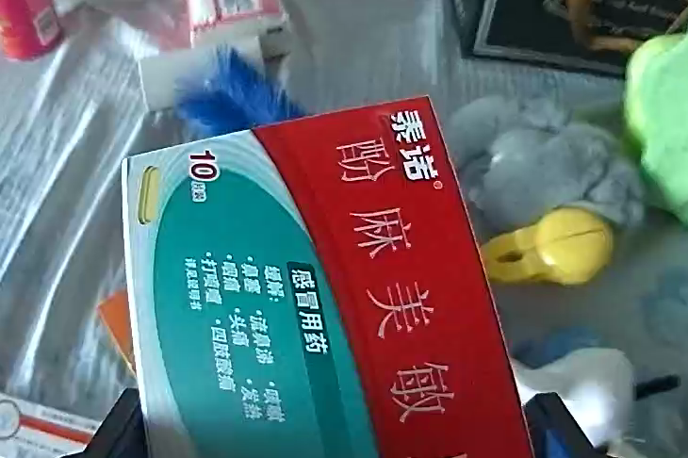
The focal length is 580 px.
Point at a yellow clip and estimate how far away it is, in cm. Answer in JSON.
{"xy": [566, 244], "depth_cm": 34.7}
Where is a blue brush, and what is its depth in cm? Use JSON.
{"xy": [237, 95], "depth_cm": 38.9}
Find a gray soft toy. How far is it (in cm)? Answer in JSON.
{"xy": [524, 155], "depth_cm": 36.6}
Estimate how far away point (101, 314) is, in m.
0.333
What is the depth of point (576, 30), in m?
0.439
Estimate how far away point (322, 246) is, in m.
0.107
